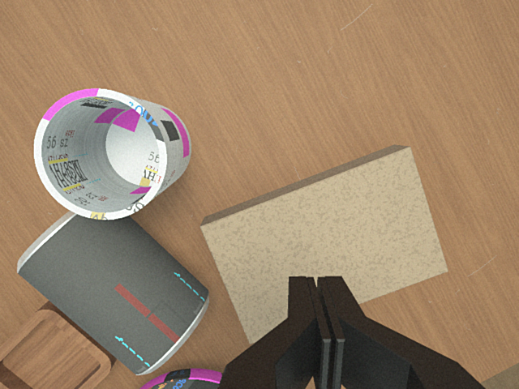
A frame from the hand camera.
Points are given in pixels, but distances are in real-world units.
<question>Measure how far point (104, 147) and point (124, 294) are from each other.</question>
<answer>11.0 cm</answer>
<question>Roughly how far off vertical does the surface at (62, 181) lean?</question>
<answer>0 deg</answer>
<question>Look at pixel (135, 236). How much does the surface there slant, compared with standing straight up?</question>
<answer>14 deg</answer>
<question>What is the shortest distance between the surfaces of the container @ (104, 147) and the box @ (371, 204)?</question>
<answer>3.6 cm</answer>
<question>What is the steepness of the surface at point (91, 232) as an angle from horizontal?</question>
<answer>45 deg</answer>
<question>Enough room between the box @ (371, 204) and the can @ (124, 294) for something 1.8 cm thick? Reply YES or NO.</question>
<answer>NO</answer>
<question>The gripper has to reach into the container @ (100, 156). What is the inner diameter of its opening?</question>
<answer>6.0 cm</answer>
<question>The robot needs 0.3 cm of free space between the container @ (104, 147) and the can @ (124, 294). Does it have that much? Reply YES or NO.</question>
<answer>YES</answer>
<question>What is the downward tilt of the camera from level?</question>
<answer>80 deg</answer>
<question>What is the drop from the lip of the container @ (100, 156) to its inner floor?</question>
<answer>8.7 cm</answer>
